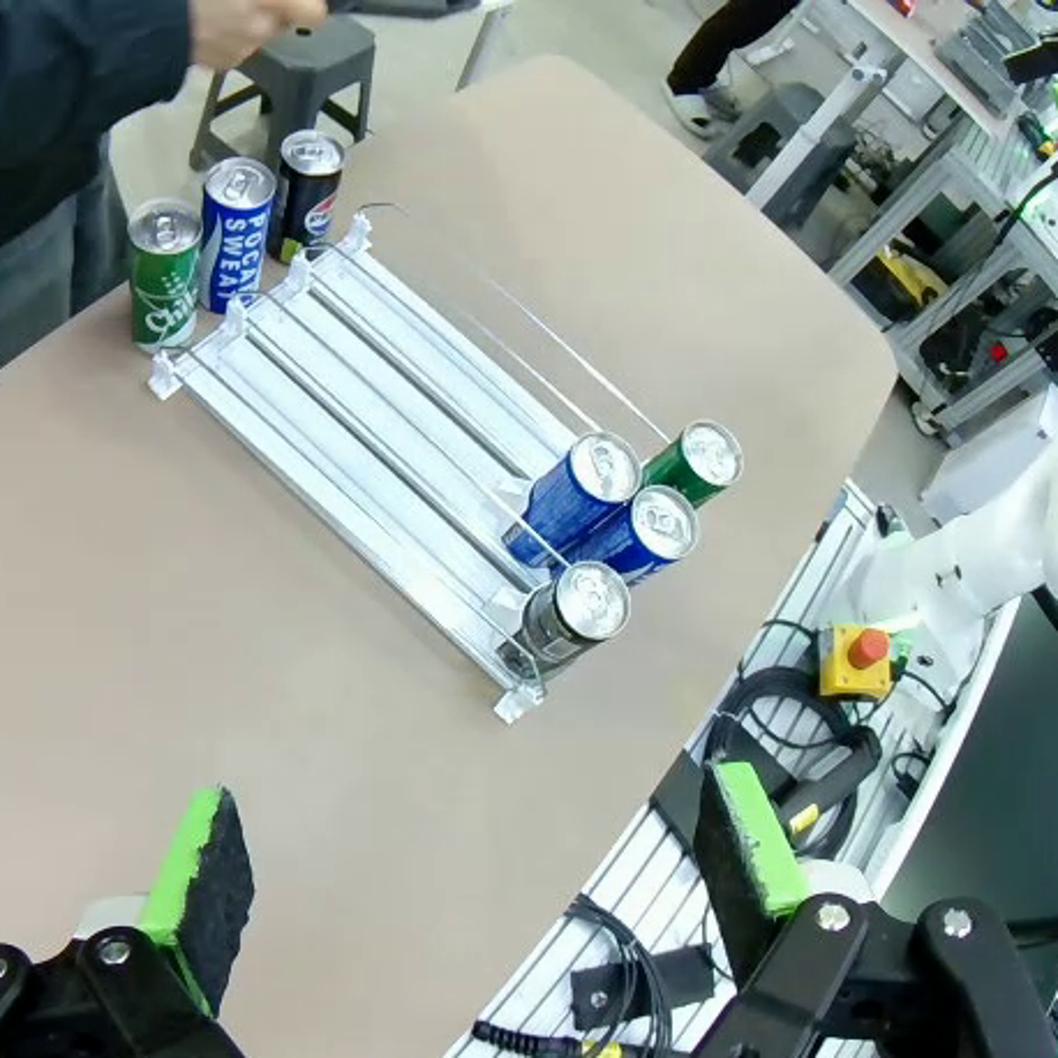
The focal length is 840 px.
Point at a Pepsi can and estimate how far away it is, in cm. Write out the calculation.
Pixel: (597, 474)
Endpoints: (546, 475), (596, 526)
Apparent span = sqrt((596 - 546)^2 + (526 - 475)^2) = 71 px
Real span: about 4.9 cm
Depth = focal length * real span / apparent span = 840 * 4.9 / 71 = 58.0 cm
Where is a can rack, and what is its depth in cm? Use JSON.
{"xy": [405, 428], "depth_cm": 66.3}
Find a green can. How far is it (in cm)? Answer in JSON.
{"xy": [165, 229], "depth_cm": 52.6}
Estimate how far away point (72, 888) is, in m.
0.496
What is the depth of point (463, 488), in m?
0.658
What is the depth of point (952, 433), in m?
2.140
